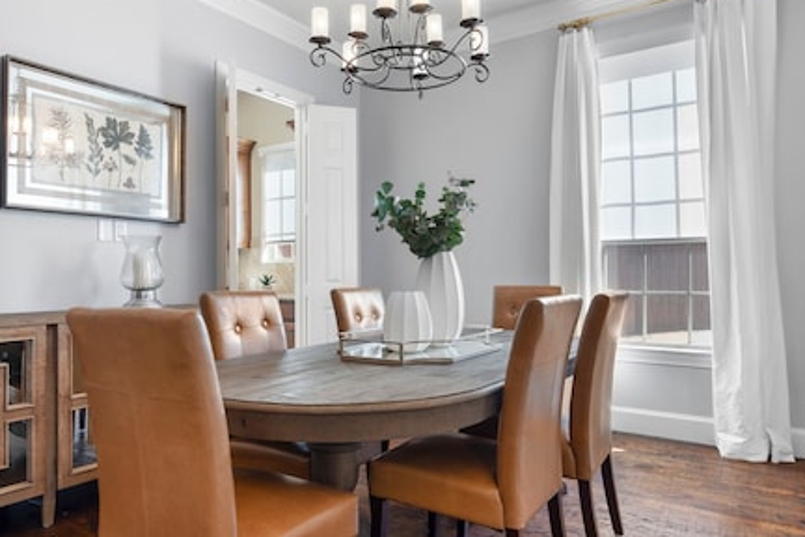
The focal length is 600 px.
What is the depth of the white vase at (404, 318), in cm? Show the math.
Endpoints: (405, 290), (405, 353)
Actual size ≈ 21.5 cm
Apparent size = 353 − 290 = 63 px
Distance = focal length × actual size ÷ apparent size = 600 × 21.5 ÷ 63 = 204.8 cm
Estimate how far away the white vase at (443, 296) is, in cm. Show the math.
Endpoints: (432, 255), (455, 339)
Actual size ≈ 32.2 cm
Apparent size = √((455 − 432)² + (339 − 255)²) = 87 px
Distance = focal length × actual size ÷ apparent size = 600 × 32.2 ÷ 87 = 222.1 cm
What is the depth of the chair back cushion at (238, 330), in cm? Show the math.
Endpoints: (205, 325), (284, 325)
Actual size ≈ 32.5 cm
Apparent size = 284 − 205 = 79 px
Distance = focal length × actual size ÷ apparent size = 600 × 32.5 ÷ 79 = 246.8 cm
